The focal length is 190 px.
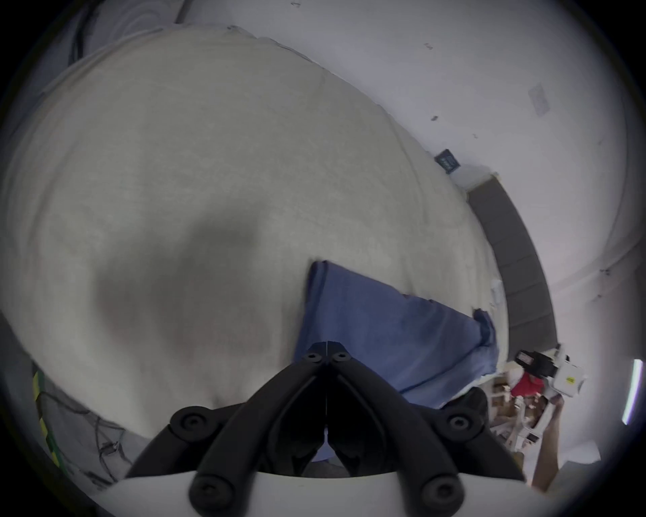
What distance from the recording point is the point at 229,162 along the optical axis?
13.6cm

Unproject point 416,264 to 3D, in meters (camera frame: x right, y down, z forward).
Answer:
(0.148, 0.009, 0.280)

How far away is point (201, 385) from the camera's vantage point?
8.1 cm

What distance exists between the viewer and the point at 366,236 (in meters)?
0.21

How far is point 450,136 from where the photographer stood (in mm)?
845

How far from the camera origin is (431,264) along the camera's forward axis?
0.33 meters

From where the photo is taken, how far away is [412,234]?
0.31 metres

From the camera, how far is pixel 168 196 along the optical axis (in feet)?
0.33

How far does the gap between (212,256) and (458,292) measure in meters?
0.50

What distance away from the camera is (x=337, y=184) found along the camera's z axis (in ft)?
0.70

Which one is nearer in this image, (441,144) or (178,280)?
(178,280)

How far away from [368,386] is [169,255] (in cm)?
12.7

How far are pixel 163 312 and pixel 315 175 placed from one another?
7.34 inches

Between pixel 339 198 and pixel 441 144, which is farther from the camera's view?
pixel 441 144

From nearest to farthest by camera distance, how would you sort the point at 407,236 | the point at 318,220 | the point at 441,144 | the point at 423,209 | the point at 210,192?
1. the point at 210,192
2. the point at 318,220
3. the point at 407,236
4. the point at 423,209
5. the point at 441,144

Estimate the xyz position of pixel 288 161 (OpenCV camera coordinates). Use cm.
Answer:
(-3.5, -10.0, 17.8)

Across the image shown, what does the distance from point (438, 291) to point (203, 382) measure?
0.36 m

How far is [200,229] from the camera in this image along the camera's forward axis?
11.0 cm

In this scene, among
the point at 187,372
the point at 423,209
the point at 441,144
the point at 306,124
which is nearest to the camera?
the point at 187,372

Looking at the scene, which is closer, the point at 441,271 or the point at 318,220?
the point at 318,220

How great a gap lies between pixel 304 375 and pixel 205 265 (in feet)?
0.29

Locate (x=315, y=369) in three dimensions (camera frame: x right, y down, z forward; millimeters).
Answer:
(-4, 50, 79)

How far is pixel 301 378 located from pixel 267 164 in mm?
170
